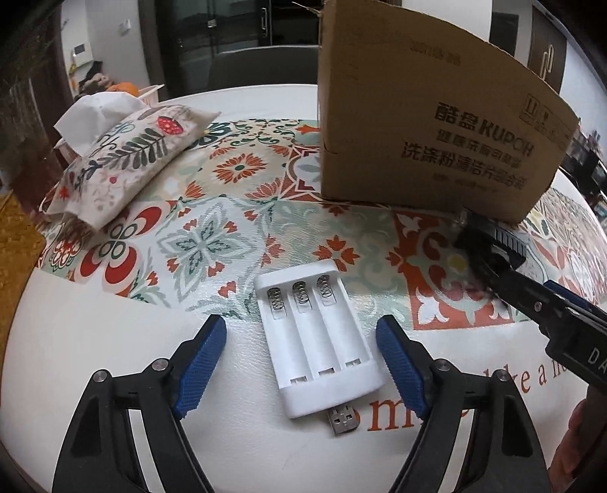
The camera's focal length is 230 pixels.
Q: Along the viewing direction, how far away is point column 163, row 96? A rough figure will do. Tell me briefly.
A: Estimated at 1.13 m.
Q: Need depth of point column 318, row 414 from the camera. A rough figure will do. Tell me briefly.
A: Its depth is about 0.09 m.
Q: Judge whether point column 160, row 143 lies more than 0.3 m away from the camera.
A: no
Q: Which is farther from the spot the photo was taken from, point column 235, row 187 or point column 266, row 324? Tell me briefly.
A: It would be point column 235, row 187.
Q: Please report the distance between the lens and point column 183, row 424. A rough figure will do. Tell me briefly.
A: Looks like 0.08 m.
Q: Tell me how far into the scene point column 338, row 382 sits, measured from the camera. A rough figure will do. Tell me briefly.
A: It's 0.09 m away.
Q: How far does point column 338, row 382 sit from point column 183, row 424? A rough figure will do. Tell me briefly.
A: approx 0.08 m
